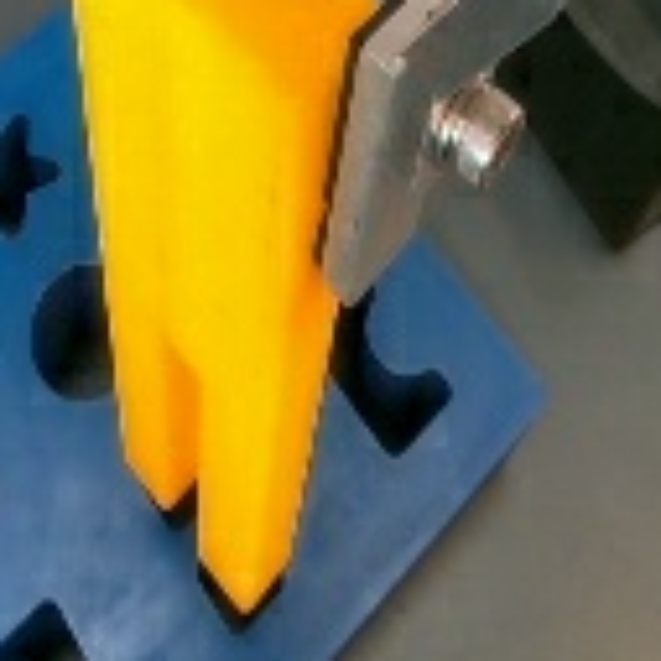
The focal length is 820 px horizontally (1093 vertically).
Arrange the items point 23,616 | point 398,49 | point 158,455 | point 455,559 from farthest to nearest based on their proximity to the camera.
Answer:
point 455,559 → point 23,616 → point 158,455 → point 398,49

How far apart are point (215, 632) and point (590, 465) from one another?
0.171 metres

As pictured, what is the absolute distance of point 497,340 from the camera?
0.316 m

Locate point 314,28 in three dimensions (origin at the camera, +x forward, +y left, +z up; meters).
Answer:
(0.117, 0.002, 0.032)

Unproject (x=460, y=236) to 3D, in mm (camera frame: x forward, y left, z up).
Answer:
(388, -58, 32)

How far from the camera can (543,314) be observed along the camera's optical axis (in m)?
0.379

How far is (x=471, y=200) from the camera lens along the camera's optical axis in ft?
1.295

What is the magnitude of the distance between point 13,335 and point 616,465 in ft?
0.807

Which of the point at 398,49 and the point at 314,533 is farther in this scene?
the point at 314,533

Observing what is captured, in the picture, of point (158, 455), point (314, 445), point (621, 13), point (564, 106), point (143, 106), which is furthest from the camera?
point (621, 13)

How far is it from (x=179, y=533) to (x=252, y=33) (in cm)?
18.6

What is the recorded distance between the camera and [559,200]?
400mm

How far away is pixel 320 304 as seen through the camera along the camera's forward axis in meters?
0.152

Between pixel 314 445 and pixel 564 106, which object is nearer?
pixel 314 445

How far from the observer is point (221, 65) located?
0.117 m

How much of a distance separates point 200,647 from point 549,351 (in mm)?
187

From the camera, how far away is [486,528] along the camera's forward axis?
343 millimetres

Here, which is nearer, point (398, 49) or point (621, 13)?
point (398, 49)

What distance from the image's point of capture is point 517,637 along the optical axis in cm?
33.1

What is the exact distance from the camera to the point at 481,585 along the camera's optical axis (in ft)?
1.102

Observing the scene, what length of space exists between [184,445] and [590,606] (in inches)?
7.33

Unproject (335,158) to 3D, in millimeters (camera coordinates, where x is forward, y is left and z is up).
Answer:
(122, -1, 19)

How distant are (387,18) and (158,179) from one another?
5.4cm
